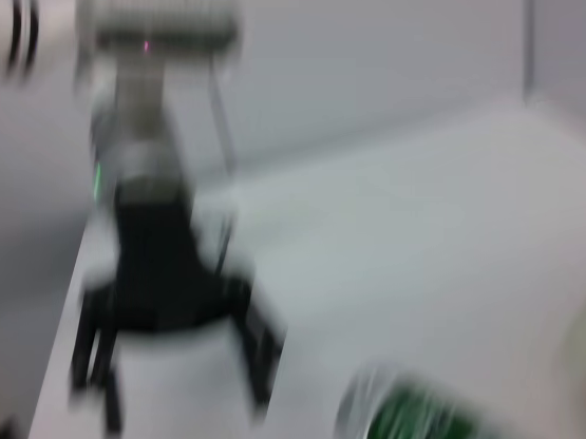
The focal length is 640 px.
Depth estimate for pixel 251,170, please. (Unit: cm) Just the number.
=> 84.9
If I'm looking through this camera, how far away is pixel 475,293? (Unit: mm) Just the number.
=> 529
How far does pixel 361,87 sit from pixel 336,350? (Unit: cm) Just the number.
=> 42.1
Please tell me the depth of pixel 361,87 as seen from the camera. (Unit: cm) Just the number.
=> 82.0
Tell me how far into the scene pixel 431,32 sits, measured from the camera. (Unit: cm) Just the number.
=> 79.3
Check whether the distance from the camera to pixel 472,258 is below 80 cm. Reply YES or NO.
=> YES
